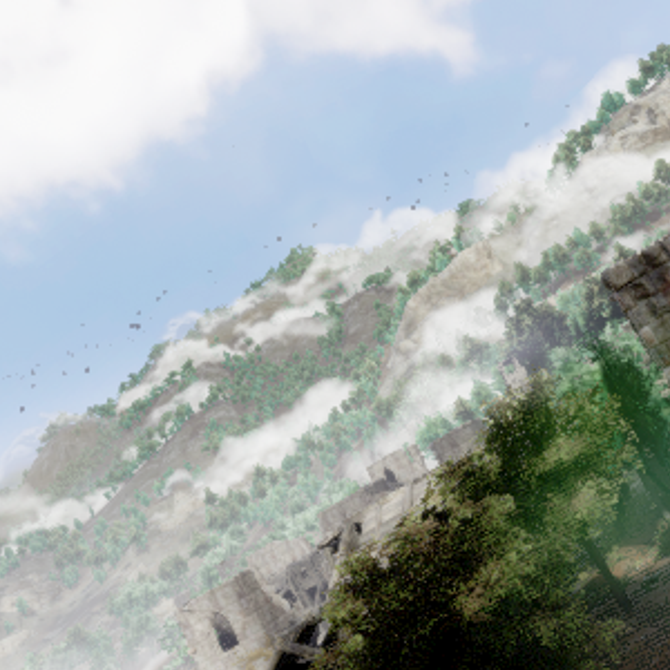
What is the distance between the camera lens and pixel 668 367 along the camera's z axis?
12625 mm

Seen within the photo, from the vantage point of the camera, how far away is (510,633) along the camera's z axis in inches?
474

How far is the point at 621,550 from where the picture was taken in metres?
34.7

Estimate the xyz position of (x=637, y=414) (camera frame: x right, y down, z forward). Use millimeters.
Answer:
(13538, 3468, 30802)

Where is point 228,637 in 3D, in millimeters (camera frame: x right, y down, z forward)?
(-7750, 23097, 58323)

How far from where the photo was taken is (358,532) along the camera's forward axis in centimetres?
4328

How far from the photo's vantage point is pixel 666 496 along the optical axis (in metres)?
37.0

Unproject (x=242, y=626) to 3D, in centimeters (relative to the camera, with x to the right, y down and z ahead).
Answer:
(-615, 2035, 5321)

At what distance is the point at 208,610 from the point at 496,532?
4360 cm

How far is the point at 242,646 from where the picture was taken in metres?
53.1

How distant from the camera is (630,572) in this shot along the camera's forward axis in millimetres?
31781

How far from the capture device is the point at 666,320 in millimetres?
12675

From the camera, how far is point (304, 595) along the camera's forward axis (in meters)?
80.5
